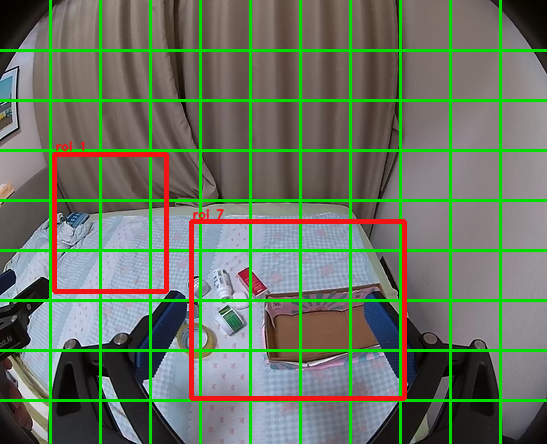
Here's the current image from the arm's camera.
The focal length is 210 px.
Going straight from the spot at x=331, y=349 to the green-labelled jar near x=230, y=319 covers 0.272 meters.
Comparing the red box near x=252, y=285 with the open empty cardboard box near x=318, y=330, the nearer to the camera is the open empty cardboard box.
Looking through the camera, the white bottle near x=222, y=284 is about 0.595 meters away.
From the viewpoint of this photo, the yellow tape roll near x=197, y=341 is 0.488 meters away.
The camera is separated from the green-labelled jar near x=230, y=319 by 0.494 meters.
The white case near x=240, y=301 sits 0.587 meters from the camera.
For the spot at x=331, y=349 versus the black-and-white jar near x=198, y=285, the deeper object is the black-and-white jar near x=198, y=285.
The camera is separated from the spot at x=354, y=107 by 0.726 meters.
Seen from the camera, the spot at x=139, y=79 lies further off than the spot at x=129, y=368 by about 0.539 meters.
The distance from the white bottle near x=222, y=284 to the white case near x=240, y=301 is 0.071 meters.
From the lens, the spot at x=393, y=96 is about 0.613 meters away.
